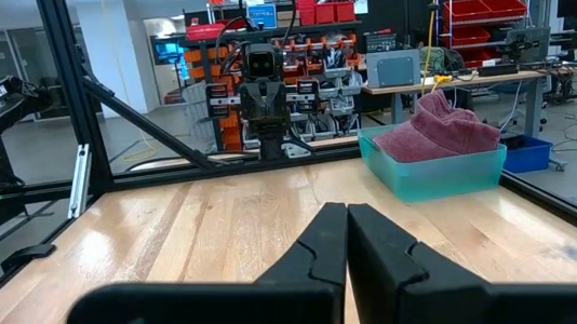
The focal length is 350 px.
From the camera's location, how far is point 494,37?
4135mm

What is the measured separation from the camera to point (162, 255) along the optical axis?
49.4 centimetres

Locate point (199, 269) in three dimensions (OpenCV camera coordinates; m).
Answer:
(-0.109, 0.133, 0.450)

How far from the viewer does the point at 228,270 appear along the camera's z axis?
0.439m

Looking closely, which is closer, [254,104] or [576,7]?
[254,104]

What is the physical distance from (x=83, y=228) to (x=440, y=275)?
66.8 cm

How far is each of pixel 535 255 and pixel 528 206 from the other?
0.132 m

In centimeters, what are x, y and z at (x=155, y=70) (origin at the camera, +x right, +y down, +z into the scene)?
(-183.0, -126.1, 498.3)

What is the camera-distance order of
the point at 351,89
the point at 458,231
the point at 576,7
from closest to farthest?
the point at 458,231 < the point at 351,89 < the point at 576,7

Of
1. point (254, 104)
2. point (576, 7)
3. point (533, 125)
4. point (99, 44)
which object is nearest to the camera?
point (254, 104)

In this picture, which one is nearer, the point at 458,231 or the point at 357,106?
the point at 458,231

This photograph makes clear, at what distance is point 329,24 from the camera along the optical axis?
2.184 m

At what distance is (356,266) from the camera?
0.294 ft

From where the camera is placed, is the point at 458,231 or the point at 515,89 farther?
the point at 515,89

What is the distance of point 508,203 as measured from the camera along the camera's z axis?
1.658 feet

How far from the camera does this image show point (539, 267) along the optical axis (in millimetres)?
365

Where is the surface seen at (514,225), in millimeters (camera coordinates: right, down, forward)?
(300, 84, 449)

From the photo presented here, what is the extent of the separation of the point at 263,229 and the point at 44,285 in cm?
27.8

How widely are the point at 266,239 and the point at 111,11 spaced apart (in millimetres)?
5254

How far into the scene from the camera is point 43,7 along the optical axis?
648mm

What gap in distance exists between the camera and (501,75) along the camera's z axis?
244.2cm

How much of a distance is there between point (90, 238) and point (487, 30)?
4.851 metres

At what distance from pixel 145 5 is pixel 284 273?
17.962ft
